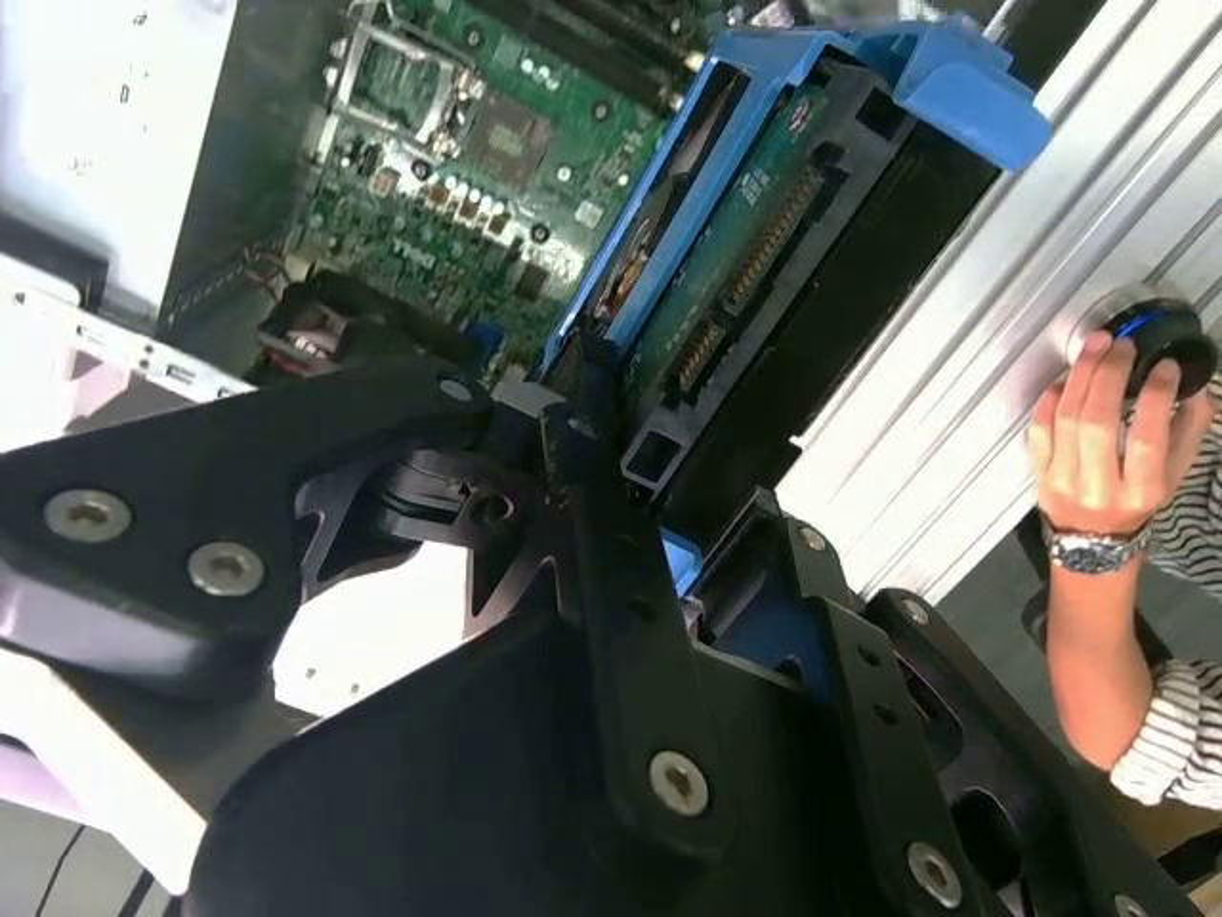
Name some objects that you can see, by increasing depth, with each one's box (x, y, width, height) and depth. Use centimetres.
green circuit board: [290, 0, 374, 365], 42.3 cm
silver wristwatch: [1041, 514, 112, 61], 53.7 cm

